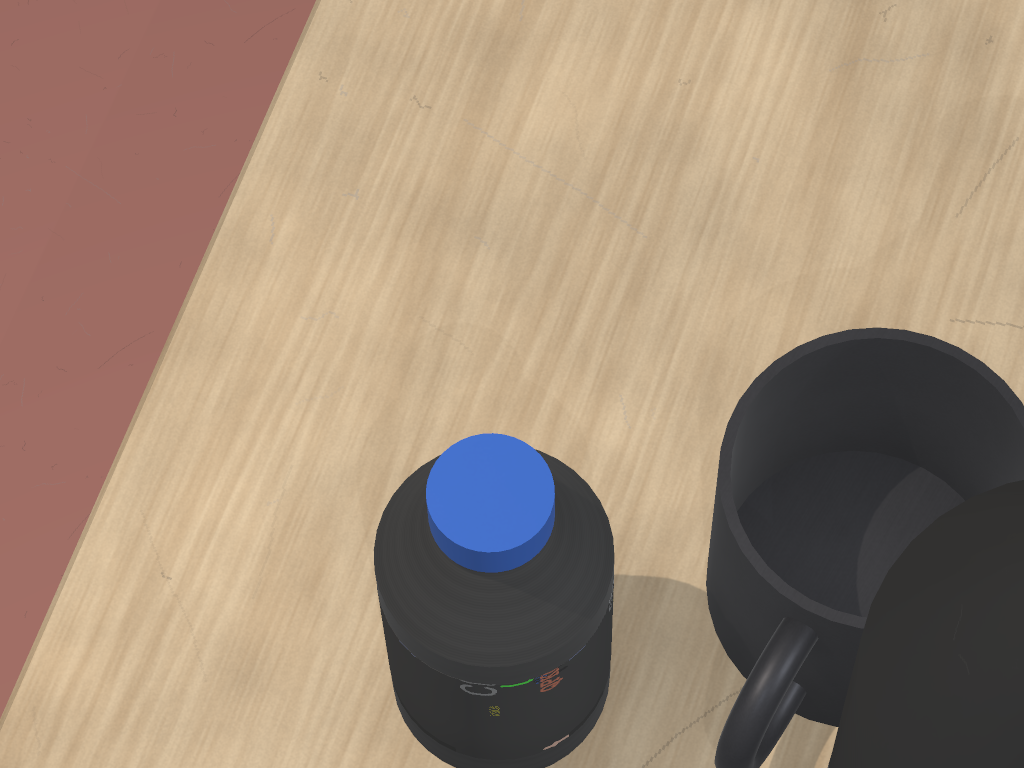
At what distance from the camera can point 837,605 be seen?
2.724ft

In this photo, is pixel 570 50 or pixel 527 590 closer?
pixel 527 590

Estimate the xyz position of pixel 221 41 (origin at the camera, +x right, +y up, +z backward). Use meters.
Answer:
(-0.164, 0.193, -1.732)

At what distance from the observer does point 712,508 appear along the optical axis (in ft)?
2.779

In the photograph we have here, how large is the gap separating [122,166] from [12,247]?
0.076 metres

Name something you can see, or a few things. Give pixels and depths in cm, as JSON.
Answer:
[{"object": "mug", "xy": [838, 508], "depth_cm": 84.2}]

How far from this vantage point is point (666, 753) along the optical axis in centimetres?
81.8

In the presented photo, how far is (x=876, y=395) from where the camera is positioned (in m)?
0.815

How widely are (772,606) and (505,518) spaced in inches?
3.56

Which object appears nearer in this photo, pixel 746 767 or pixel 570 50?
pixel 746 767

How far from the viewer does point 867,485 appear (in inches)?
33.26

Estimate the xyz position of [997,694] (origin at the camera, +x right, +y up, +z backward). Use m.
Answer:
(0.086, -0.055, -0.544)

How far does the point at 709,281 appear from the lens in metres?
0.876

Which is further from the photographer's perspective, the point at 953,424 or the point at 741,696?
the point at 953,424

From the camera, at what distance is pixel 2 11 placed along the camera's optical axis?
174.3 centimetres

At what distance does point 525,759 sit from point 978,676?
0.274 m

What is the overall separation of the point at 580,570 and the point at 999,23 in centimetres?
26.5

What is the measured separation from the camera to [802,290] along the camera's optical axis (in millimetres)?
875
